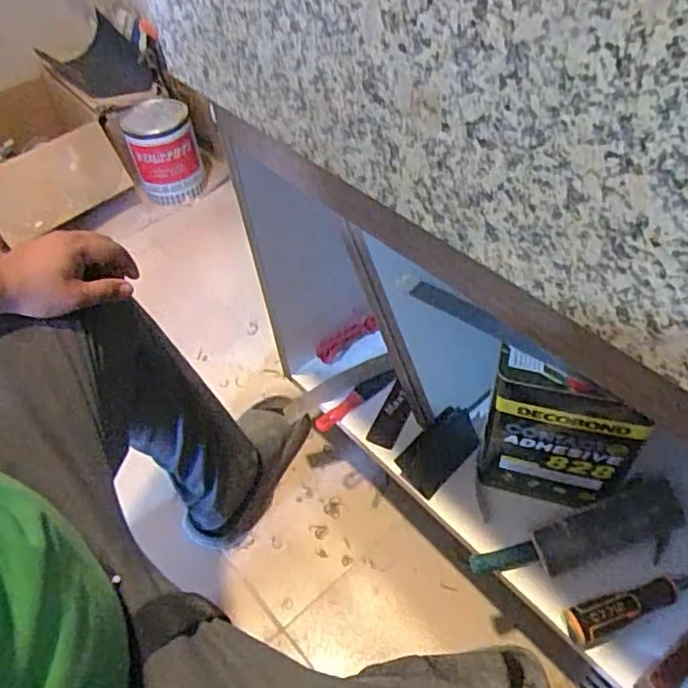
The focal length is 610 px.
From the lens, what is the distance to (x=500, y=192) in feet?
1.109

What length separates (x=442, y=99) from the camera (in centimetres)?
33.3

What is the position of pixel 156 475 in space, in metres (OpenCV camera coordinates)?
(-0.317, 0.223, 1.033)

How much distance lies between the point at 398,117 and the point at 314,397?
0.606 m

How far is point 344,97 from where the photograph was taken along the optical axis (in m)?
0.400

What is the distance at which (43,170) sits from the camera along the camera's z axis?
1.489 m

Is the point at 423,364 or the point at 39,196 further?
the point at 39,196

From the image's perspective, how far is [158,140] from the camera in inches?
58.75

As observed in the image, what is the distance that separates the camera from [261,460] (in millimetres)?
967

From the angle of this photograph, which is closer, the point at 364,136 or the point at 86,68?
the point at 364,136

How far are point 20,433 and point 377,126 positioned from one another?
15.53 inches

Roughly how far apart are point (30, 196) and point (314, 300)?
1.015m

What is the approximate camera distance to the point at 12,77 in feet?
5.204

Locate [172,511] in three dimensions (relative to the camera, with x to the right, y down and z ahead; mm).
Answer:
(-289, 282, 1024)

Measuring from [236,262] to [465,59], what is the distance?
1318mm

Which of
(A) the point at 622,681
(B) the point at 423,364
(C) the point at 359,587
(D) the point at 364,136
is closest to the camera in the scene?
(D) the point at 364,136

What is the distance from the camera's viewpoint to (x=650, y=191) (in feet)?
0.874

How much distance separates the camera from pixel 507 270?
0.372 metres

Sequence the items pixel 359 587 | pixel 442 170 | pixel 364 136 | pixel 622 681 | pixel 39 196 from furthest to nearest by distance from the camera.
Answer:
pixel 39 196, pixel 359 587, pixel 622 681, pixel 364 136, pixel 442 170

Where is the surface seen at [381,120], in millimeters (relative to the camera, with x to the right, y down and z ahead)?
(23, -141, 384)

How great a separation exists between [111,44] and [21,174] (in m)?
0.470

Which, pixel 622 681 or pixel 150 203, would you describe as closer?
pixel 622 681

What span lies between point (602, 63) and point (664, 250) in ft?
0.287
